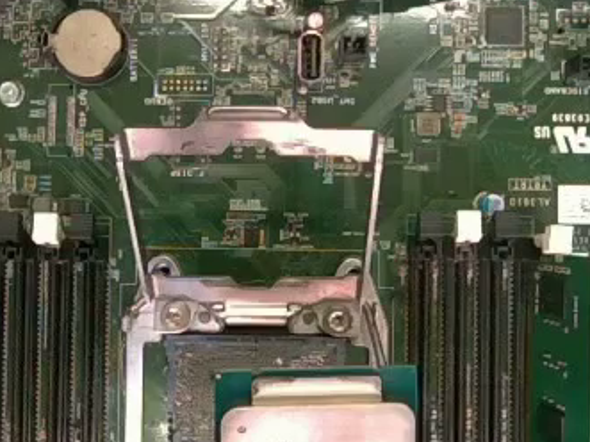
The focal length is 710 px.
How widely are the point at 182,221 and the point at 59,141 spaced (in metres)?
0.044

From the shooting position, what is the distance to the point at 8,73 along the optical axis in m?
0.207

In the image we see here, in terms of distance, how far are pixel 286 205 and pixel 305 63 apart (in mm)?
41

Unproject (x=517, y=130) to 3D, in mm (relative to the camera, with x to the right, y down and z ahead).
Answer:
(66, -27, 209)

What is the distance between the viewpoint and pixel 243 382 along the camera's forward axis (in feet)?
0.514

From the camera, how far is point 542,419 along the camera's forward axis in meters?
0.195

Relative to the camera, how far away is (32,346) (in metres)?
0.204

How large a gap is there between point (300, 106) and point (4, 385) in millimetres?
119

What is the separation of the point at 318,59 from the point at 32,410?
130 millimetres

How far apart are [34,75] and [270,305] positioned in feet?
0.319

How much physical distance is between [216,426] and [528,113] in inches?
5.01

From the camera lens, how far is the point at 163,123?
0.208 metres

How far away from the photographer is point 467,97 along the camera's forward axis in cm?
20.9

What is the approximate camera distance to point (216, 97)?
0.682 feet

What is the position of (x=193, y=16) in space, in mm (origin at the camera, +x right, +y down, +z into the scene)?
(-30, -61, 208)

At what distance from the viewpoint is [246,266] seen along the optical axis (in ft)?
0.681

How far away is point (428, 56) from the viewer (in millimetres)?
209

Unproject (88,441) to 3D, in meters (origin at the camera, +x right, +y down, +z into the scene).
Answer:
(-0.060, 0.064, 0.205)
